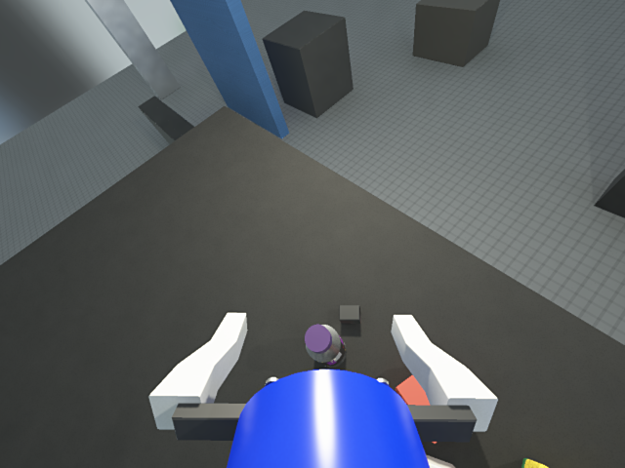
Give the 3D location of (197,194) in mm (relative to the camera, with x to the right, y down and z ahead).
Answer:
(-267, -92, 631)

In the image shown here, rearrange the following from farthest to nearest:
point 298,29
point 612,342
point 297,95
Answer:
point 297,95 → point 298,29 → point 612,342

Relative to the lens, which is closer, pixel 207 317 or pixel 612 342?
pixel 612 342

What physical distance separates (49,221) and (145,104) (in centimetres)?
115.1

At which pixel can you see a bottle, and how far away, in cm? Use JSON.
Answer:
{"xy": [325, 345], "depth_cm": 30.4}

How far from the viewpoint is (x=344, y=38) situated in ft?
5.615

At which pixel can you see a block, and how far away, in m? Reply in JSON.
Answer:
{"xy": [350, 314], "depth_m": 0.385}

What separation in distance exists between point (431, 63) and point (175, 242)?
7.152 feet

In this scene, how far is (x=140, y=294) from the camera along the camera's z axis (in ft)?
1.697

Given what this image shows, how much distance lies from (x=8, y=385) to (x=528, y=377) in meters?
0.815

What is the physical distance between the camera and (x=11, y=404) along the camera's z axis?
0.460 m

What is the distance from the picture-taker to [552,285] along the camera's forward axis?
1.037 meters

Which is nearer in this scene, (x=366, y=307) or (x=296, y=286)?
(x=366, y=307)

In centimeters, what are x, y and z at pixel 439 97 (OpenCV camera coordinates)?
(81.6, -87.2, 174.0)

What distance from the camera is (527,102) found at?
5.067 feet

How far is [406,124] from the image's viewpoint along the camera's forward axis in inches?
66.34

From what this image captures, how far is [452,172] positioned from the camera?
141.7 centimetres

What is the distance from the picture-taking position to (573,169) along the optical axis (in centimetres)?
126.6

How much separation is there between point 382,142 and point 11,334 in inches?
66.48
